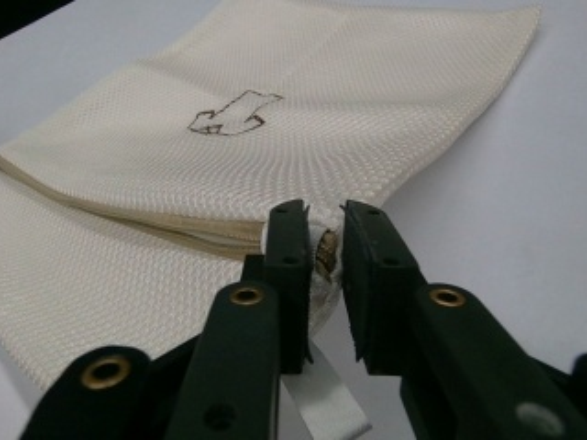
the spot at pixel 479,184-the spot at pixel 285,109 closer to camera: the spot at pixel 479,184
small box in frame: no
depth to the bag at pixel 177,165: 24.2 centimetres
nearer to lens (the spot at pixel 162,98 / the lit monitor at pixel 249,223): no lit monitor in view
